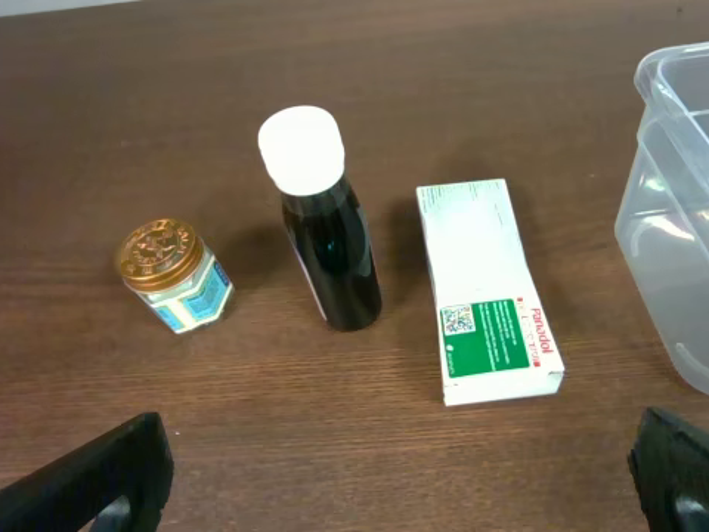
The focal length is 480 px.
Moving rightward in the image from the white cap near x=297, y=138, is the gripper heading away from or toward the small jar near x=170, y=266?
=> away from
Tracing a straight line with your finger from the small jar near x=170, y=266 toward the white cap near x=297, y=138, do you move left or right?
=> right
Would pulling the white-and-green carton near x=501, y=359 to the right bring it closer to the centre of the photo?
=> no
